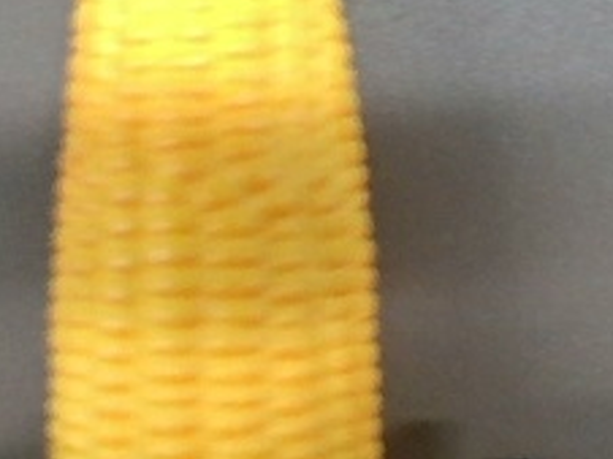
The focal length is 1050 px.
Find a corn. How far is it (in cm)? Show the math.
Location: (221, 226)
Endpoints: (52, 228), (372, 228)
Size in the image = 372 - 52 = 320 px
True size: about 4.4 cm
Depth = focal length * true size / size in the image = 1050 * 4.4 / 320 = 14.4 cm
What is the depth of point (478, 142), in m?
0.17
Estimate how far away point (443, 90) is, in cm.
16.9
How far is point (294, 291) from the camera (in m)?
0.14
